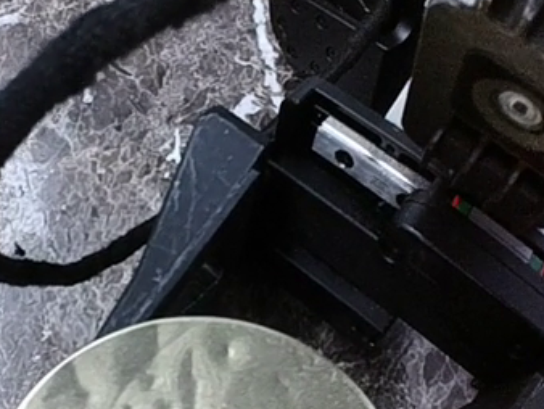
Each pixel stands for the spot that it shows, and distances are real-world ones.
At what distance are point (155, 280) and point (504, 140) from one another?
0.267ft

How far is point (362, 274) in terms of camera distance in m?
0.159

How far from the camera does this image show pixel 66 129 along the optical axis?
21.1 centimetres

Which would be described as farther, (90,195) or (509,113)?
(90,195)

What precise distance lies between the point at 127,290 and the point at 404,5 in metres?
0.140

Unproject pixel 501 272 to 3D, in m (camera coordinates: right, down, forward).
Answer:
(0.055, 0.015, 0.124)

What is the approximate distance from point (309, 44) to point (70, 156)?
0.106 meters

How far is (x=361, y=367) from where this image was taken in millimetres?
194

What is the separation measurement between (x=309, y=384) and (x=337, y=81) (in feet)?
0.429

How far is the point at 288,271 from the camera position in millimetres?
177

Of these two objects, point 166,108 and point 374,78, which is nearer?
point 374,78

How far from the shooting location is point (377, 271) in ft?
0.500

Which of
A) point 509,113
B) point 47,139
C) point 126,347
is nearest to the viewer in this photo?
point 509,113

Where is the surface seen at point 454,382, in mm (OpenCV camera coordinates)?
(72, 66, 199)

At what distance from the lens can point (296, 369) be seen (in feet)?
0.350

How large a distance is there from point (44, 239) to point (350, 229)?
111 millimetres

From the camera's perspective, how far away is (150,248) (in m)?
0.127

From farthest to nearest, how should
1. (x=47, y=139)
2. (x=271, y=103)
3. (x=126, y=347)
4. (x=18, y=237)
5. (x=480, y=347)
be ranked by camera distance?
(x=271, y=103), (x=47, y=139), (x=18, y=237), (x=480, y=347), (x=126, y=347)

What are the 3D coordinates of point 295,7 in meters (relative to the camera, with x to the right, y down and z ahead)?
(0.011, -0.080, 0.215)

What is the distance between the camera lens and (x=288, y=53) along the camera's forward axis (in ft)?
0.772

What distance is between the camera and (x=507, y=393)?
4.89 inches

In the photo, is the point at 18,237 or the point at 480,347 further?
the point at 18,237
